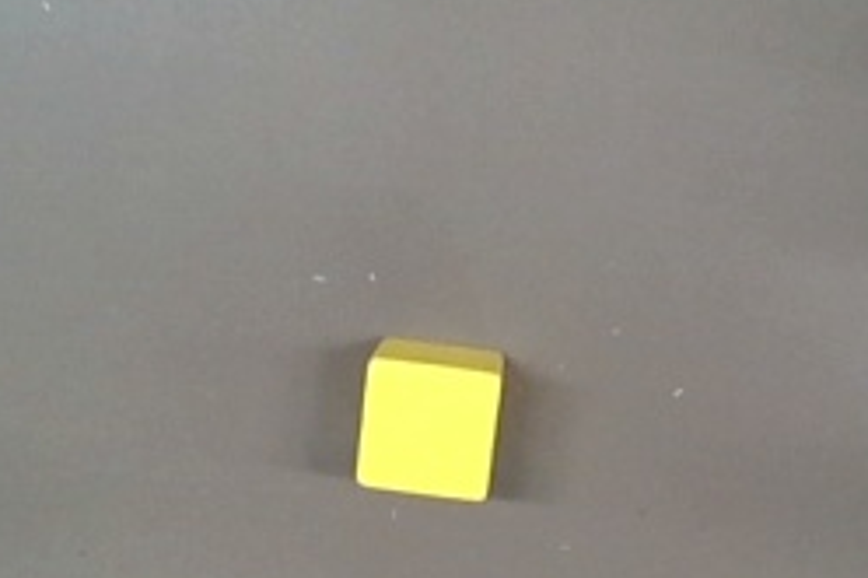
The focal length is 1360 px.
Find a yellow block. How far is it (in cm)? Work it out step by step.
Pixel: (428, 390)
Endpoints: (420, 495), (439, 346)
Size in pixels = √((439 − 420)² + (495 − 346)²) = 150 px
Physical size ≈ 5.7 cm
Distance = focal length × physical size ÷ size in pixels = 1360 × 5.7 ÷ 150 = 51.7 cm
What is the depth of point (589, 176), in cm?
53.8
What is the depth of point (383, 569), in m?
0.567
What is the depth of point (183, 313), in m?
0.552
